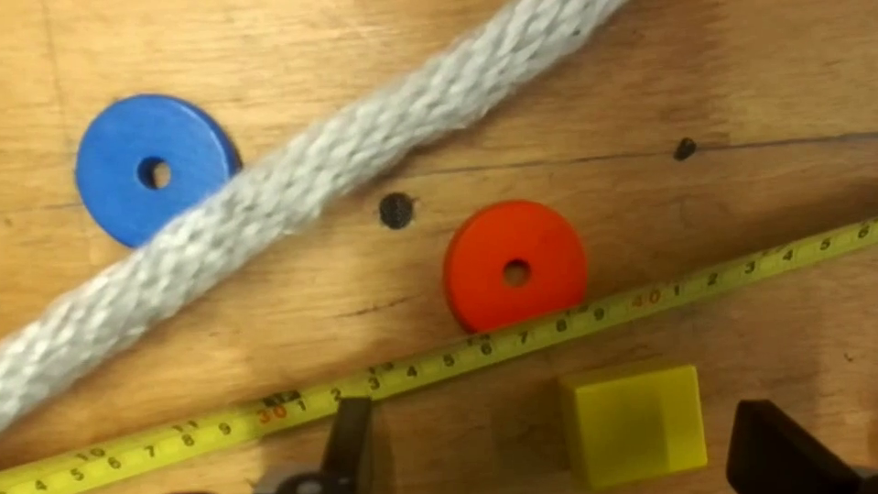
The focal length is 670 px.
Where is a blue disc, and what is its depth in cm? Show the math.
Pixel: (127, 138)
Endpoints: (84, 205), (208, 115)
Span in pixels = sqrt((208 - 84)**2 + (205 - 115)**2) = 153 px
Real span ~ 3.7 cm
Depth = focal length * real span / span in pixels = 670 * 3.7 / 153 = 16.2 cm
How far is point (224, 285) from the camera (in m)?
0.18
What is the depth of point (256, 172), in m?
0.15
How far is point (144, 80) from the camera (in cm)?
16.6
